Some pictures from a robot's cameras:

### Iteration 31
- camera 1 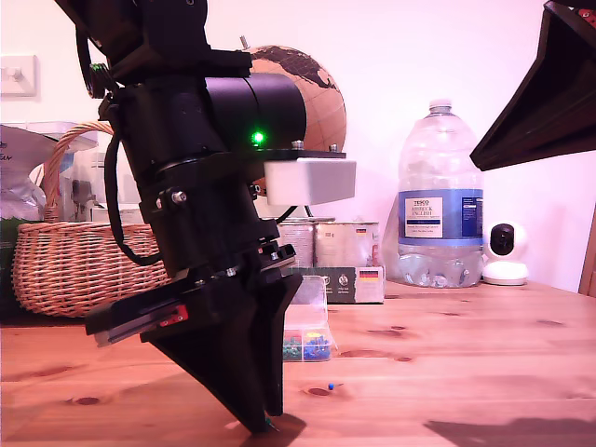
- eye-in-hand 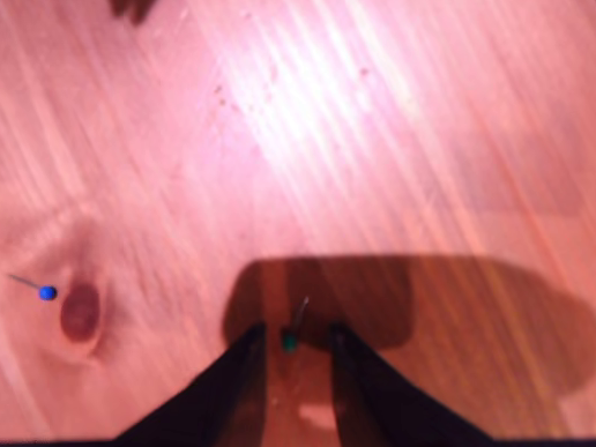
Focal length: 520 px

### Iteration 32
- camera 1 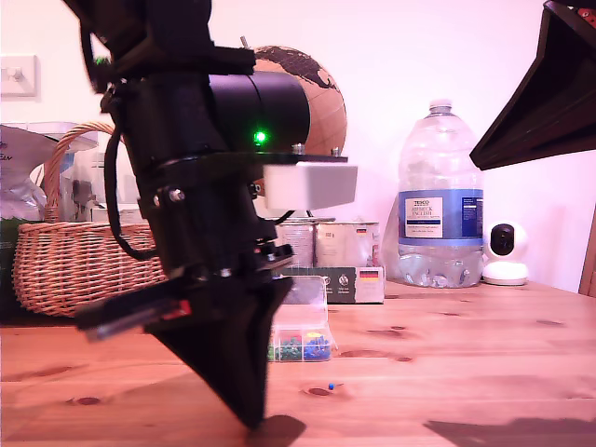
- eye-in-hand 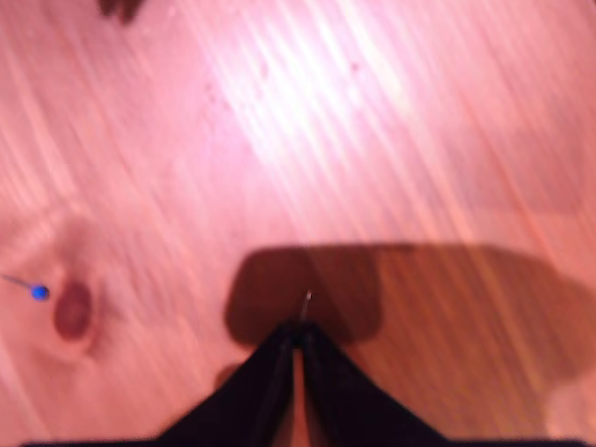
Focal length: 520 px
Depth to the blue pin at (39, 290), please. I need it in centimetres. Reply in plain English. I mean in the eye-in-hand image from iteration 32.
The depth is 14.0cm.
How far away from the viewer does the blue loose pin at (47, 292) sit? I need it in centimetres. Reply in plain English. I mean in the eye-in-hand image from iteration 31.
Roughly 14.0cm from the viewpoint.
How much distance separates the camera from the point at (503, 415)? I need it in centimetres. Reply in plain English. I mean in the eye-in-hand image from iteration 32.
Approximately 13.2cm.
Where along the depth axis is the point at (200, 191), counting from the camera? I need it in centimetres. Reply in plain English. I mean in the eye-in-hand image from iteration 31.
Depth: 13.7cm.
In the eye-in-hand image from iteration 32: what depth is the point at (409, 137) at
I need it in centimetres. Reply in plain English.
About 13.0cm.
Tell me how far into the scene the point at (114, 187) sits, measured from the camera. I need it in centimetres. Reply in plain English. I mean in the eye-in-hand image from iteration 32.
13.8cm from the camera.
